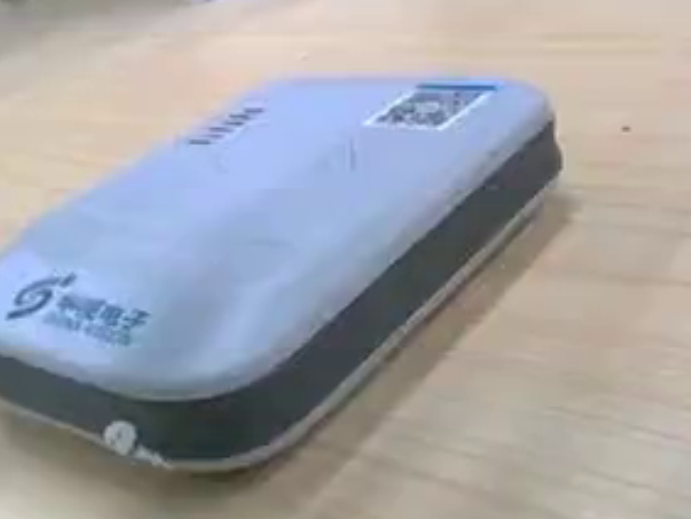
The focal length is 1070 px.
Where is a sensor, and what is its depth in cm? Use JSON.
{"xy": [263, 248], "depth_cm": 19.5}
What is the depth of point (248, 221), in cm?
20.7
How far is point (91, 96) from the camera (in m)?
0.437
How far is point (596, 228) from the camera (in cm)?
22.6
